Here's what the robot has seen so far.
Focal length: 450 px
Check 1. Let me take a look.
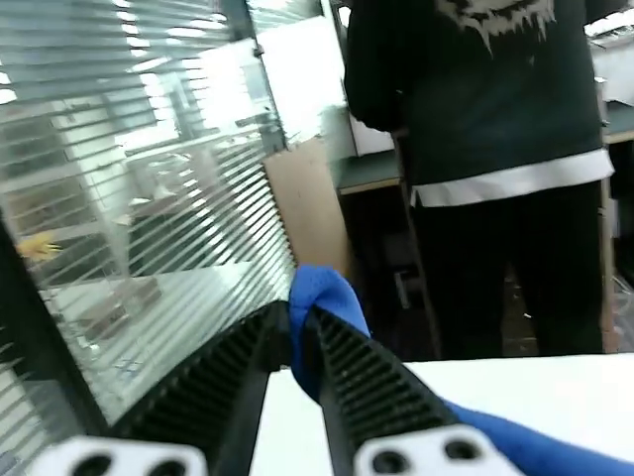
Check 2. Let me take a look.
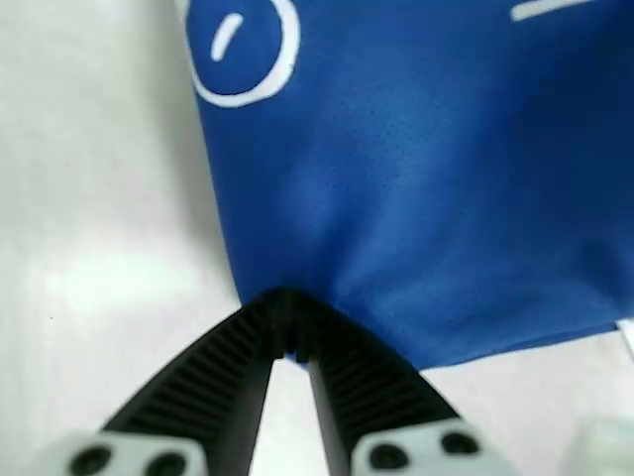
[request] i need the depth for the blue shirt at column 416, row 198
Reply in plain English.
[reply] I'd estimate 13.0 centimeters.
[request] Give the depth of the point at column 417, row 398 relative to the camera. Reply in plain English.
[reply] Looks like 8.8 centimeters.
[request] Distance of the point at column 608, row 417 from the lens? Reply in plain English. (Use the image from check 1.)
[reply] 48.8 centimeters from the camera.
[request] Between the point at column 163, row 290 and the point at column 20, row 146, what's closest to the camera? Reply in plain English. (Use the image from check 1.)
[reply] I'd say the point at column 20, row 146.
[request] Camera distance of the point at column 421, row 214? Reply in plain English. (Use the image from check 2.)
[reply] Somewhere near 13.2 centimeters.
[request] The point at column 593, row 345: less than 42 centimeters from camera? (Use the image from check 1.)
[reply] no
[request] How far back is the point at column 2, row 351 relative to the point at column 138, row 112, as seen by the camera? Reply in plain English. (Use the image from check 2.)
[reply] 2.1 centimeters behind.
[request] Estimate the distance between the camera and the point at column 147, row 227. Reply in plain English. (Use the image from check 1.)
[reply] It's 90.6 centimeters away.
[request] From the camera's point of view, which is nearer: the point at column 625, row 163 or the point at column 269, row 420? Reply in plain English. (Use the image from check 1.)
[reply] I'd say the point at column 269, row 420.
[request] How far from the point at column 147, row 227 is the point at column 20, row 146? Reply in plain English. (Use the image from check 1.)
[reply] Around 27.4 centimeters.
